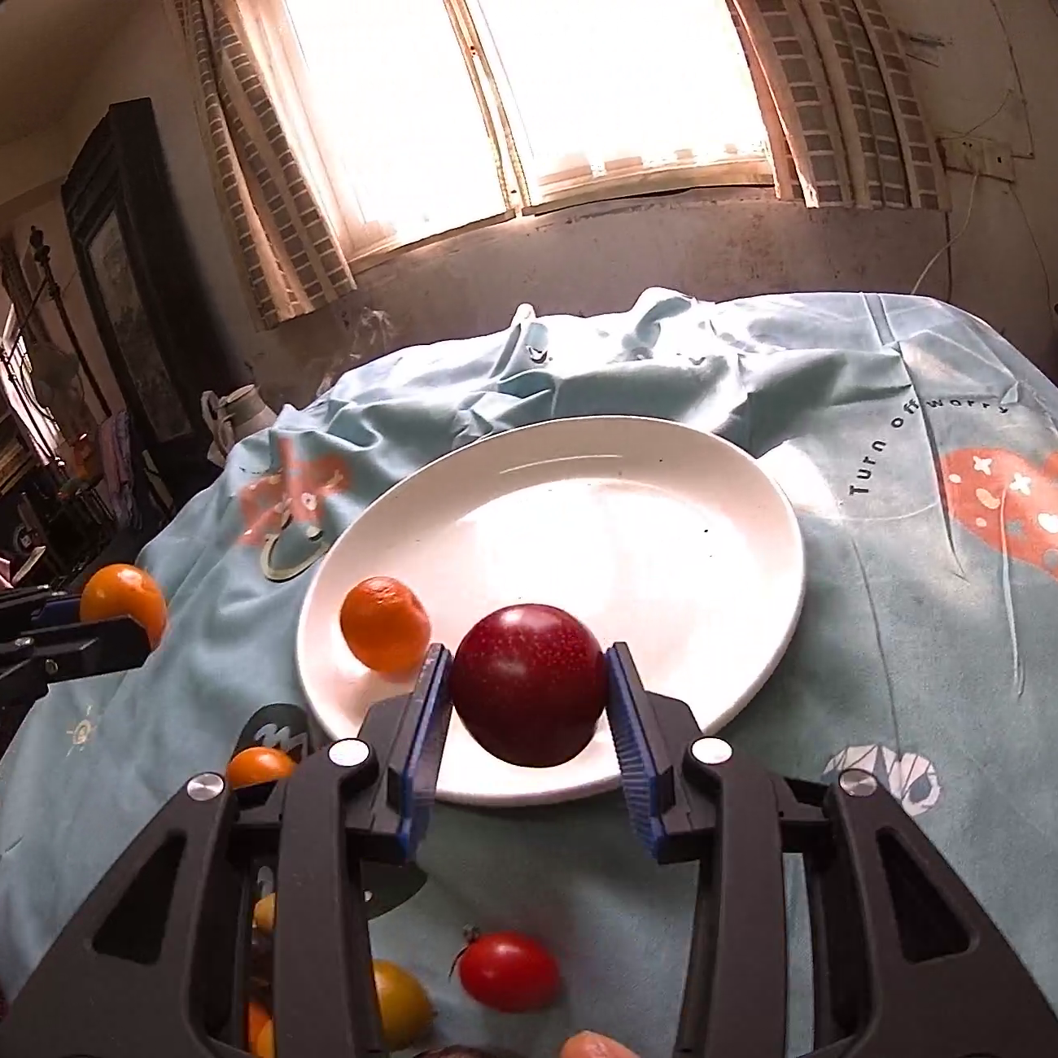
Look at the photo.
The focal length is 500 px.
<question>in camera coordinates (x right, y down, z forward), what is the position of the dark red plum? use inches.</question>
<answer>[0.0, 1.3, 4.1]</answer>
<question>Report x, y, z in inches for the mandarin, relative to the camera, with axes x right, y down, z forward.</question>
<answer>[-2.6, 1.6, 8.4]</answer>
